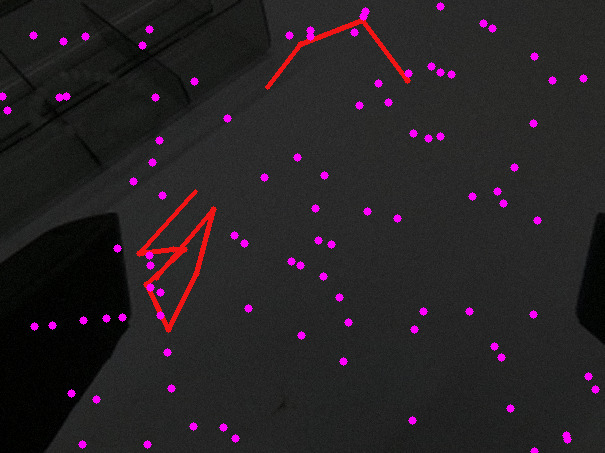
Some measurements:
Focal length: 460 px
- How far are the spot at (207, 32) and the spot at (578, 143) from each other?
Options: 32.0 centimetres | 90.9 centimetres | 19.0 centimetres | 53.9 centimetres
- 19.0 centimetres
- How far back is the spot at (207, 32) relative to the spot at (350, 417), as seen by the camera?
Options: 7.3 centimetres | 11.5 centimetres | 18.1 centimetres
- 7.3 centimetres
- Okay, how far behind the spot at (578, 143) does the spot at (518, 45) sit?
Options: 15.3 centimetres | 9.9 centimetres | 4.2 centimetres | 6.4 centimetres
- 4.2 centimetres
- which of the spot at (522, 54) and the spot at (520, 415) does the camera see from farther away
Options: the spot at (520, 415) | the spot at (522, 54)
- the spot at (522, 54)
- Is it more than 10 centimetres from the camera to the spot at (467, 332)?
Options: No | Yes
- Yes
